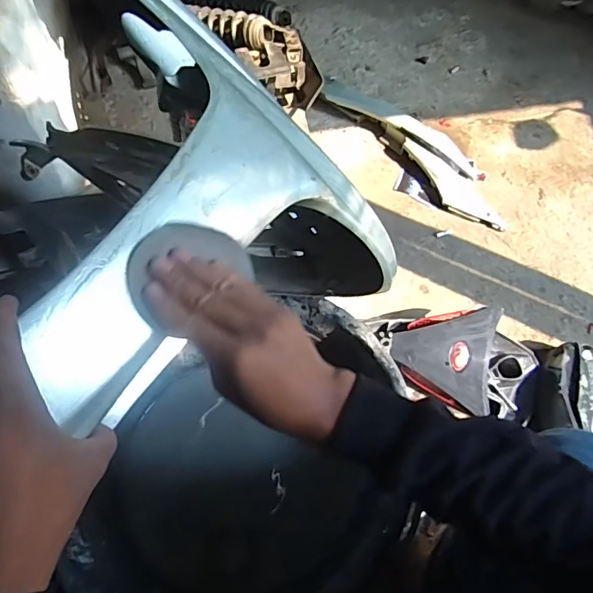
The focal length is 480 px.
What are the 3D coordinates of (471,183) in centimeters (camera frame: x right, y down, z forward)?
(44.0, -28.5, 121.2)

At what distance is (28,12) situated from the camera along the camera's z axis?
87.0 centimetres

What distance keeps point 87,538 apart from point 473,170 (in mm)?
1139

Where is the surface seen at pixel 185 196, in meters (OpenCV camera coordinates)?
(-0.085, -0.076, 0.369)

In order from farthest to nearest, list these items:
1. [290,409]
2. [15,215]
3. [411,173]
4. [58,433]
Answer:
[411,173] → [15,215] → [290,409] → [58,433]

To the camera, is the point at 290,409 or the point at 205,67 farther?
the point at 205,67

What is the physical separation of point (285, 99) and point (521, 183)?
0.71 meters

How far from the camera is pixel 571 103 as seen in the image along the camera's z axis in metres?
1.37

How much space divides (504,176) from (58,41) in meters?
1.11

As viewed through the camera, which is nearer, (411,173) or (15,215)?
(15,215)

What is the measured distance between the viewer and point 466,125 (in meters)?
1.35

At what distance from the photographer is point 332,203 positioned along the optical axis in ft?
1.58

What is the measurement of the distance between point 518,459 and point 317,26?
1571 mm

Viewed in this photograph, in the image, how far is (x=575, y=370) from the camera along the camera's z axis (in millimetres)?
881

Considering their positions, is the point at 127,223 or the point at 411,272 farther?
the point at 411,272

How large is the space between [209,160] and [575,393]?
78.9 cm

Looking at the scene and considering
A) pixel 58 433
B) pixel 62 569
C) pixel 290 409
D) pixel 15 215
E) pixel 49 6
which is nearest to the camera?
pixel 58 433

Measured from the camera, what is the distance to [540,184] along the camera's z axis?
48.52 inches

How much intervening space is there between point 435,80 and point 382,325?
0.92 meters

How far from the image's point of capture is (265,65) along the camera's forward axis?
0.76 meters

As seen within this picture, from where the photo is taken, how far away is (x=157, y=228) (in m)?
0.35

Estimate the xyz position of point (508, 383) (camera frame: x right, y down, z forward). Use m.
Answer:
(0.404, 0.167, 0.919)

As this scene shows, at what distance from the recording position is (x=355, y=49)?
1.50 metres
